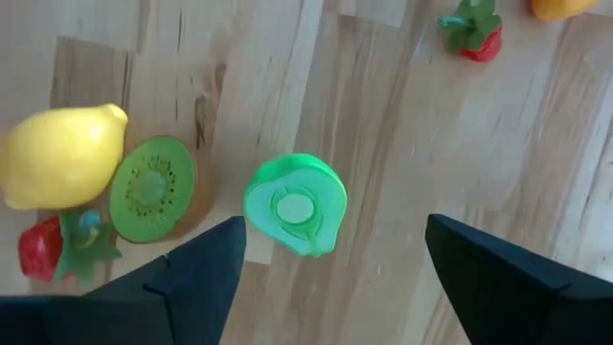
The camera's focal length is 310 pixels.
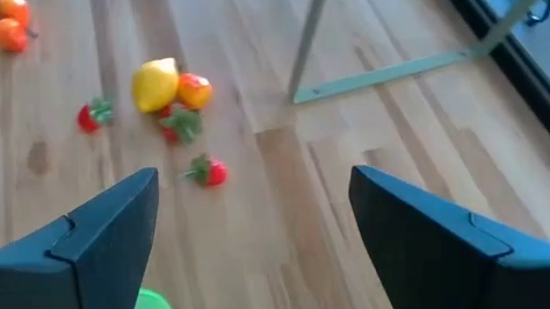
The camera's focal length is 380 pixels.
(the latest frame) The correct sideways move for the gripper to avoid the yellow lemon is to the right.
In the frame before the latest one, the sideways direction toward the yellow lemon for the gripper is left.
